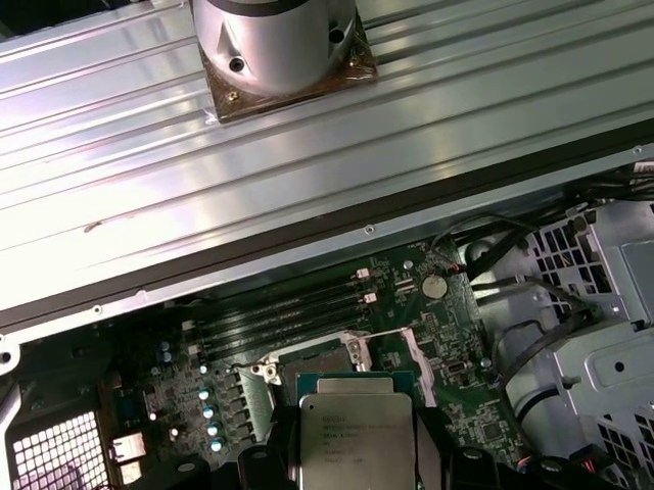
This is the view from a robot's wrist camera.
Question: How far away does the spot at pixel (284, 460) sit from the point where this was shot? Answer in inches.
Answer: Somewhere near 4.4 in.

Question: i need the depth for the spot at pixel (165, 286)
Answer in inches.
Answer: 7.7 in or so.

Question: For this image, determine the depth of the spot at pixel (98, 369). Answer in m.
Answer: Depth: 0.281 m.

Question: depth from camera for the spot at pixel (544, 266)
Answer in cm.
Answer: 33.5 cm, roughly.

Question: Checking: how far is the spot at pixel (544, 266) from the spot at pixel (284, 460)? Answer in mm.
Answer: 298 mm

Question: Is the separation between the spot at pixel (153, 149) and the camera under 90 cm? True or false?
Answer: true

